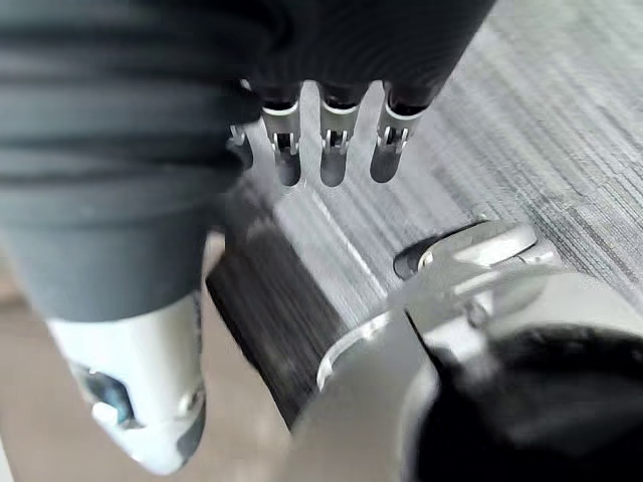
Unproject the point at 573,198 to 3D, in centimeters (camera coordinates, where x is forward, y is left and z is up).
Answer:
(49.2, -42.3, 8.9)

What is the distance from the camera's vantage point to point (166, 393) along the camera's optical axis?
0.074 m

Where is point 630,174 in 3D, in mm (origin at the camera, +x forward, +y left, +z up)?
(472, -503, 125)

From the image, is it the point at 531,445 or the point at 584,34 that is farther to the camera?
the point at 584,34

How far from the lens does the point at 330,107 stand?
0.138 meters

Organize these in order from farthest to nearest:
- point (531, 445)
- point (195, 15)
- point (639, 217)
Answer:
point (639, 217), point (531, 445), point (195, 15)

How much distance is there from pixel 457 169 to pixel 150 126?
58.5 centimetres

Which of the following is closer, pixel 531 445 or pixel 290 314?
pixel 531 445

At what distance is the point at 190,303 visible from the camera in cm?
7.0

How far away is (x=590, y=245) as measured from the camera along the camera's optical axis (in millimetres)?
484

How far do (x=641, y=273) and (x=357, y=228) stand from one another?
1.472ft

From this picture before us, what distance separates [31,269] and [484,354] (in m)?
0.179

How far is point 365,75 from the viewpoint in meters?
0.067

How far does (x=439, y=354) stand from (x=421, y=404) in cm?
3.8

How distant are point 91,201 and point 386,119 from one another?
0.112 metres

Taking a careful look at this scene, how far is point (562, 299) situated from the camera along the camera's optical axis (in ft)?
0.562

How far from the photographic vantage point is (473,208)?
1.750 ft

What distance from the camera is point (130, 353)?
0.215 ft

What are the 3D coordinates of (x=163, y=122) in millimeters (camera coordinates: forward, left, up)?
(48, 24, 21)

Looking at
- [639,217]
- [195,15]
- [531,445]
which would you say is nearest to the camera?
[195,15]

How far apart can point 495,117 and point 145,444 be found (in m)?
0.642

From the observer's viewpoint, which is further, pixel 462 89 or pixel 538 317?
pixel 462 89

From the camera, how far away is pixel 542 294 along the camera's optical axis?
17.7cm
